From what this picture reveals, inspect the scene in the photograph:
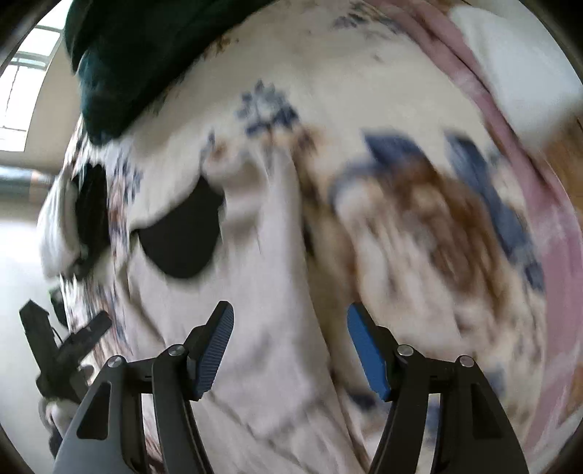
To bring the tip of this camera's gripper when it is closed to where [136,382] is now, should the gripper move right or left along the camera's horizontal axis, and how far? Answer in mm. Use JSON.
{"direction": "left", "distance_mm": 54}

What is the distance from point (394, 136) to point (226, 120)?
0.19 m

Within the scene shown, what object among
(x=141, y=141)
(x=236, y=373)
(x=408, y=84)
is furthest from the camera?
(x=141, y=141)

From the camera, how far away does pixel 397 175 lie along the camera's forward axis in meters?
0.16

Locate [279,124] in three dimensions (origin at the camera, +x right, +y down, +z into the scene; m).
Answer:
(-0.009, -0.129, 0.205)

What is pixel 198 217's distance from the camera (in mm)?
245

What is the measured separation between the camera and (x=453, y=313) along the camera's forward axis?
140 millimetres

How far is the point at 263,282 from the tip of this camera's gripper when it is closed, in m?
0.07

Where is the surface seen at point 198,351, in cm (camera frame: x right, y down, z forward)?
(-3.2, 3.6, 6.9)

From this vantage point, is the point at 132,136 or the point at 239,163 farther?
the point at 132,136

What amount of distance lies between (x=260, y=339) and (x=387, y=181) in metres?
0.18

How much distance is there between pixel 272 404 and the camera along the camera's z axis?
0.594ft

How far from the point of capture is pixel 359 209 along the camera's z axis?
176 millimetres

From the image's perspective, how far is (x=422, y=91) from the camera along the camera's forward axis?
143mm

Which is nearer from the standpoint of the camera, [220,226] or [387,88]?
[387,88]

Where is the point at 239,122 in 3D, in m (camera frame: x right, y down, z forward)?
(-0.057, -0.147, 0.226)

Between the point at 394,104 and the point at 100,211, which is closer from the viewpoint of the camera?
the point at 394,104

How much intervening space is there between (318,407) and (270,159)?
0.24 m

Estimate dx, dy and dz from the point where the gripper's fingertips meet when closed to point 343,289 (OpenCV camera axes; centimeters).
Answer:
(4.5, -0.3, 5.1)

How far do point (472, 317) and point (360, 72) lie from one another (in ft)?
0.83

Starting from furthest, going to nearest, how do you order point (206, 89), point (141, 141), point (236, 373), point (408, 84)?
point (141, 141), point (206, 89), point (236, 373), point (408, 84)

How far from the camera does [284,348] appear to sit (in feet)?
0.59

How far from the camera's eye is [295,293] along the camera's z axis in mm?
184

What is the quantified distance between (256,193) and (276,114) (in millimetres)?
91

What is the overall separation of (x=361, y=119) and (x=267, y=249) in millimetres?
149

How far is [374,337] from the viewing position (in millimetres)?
79

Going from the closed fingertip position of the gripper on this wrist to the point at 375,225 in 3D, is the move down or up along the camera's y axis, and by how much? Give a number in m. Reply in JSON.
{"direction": "up", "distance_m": 0.056}
